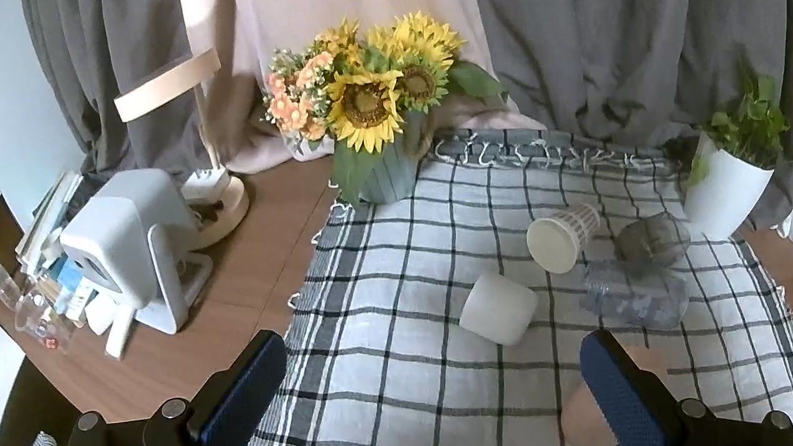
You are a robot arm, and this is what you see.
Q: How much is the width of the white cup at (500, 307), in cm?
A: 6.6 cm.
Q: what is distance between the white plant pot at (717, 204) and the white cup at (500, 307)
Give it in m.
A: 0.400 m.
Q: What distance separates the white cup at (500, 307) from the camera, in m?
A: 0.341 m.
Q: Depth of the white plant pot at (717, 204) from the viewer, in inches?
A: 16.7 in.
